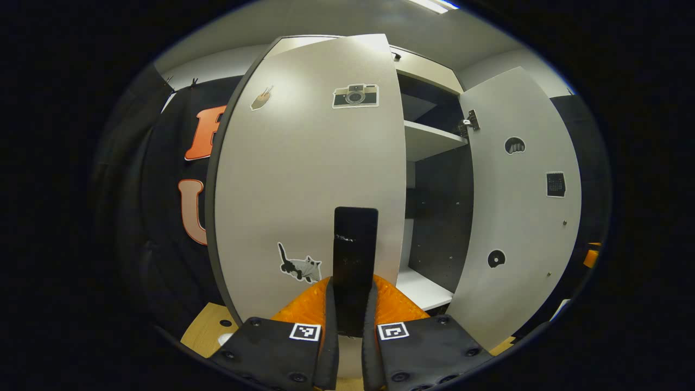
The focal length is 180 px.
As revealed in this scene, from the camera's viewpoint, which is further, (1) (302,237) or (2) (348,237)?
(1) (302,237)

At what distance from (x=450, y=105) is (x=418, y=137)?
19.8 centimetres

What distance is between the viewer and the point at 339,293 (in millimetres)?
114

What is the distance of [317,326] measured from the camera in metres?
0.068

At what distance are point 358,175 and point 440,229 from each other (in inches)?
15.44

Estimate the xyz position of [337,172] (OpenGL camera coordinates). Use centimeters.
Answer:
(-1.1, 3.3, -20.9)

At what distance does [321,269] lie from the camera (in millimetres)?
200

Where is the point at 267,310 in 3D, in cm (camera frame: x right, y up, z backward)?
(-12.8, -21.0, -20.1)

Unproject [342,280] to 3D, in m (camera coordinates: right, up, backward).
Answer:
(-0.003, -0.073, -0.118)

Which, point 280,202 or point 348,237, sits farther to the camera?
point 280,202

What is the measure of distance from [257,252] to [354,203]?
15.0 centimetres

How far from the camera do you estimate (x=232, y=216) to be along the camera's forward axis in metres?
0.202

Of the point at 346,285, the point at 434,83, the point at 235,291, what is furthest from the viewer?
the point at 434,83

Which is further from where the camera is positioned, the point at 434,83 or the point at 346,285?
the point at 434,83

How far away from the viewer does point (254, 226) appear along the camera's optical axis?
0.201 m

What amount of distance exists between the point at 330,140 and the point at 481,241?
0.385 m

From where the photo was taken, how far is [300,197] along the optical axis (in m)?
0.203

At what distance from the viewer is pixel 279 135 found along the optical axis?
0.678 ft

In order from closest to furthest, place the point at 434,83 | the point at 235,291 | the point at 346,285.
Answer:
the point at 346,285 < the point at 235,291 < the point at 434,83

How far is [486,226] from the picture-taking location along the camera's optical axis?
28.3cm

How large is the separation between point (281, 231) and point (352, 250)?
11.7 cm

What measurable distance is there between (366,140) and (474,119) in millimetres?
326

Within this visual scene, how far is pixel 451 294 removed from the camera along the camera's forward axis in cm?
32.5
